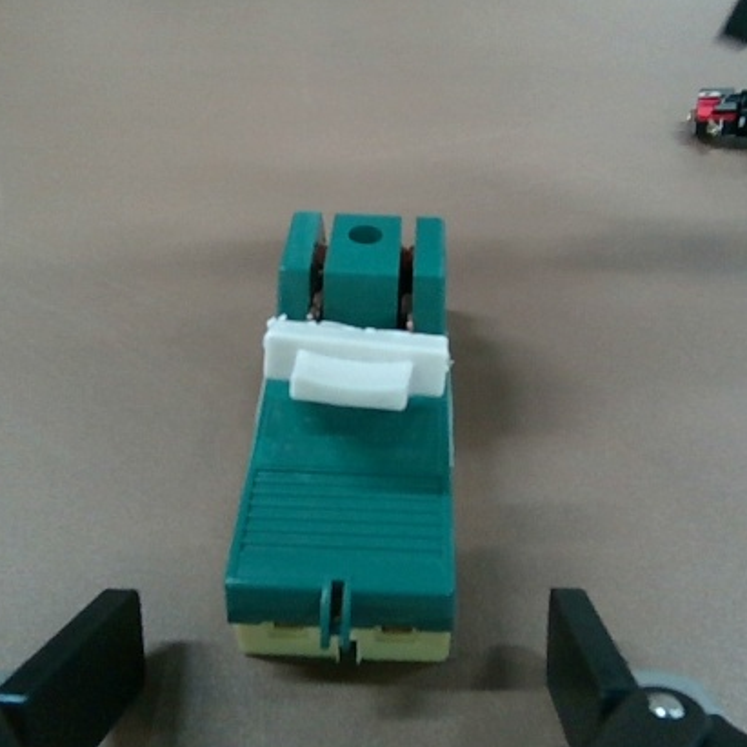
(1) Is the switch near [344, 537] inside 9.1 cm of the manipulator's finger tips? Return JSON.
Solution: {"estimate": true}
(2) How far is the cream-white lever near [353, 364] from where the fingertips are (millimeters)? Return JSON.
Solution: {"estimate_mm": 67}
